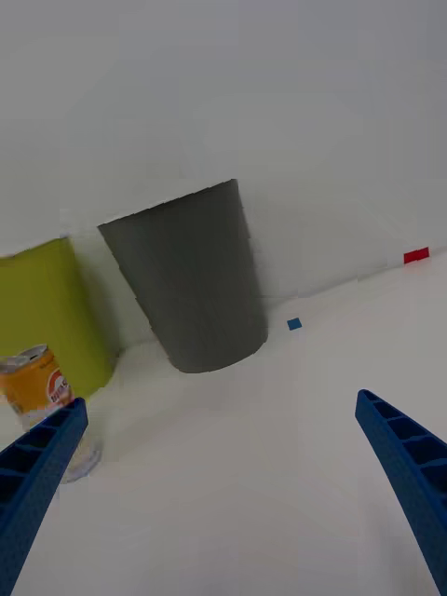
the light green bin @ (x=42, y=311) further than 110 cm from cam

No

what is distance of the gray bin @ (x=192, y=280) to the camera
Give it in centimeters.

44.6 cm or so.

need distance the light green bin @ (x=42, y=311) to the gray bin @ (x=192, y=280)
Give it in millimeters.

roughly 210 mm

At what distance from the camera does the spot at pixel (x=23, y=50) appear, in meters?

About 0.516 m.

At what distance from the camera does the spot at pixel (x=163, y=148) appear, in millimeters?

It's about 569 mm away.

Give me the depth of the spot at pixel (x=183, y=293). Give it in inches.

Roughly 17.8 in.

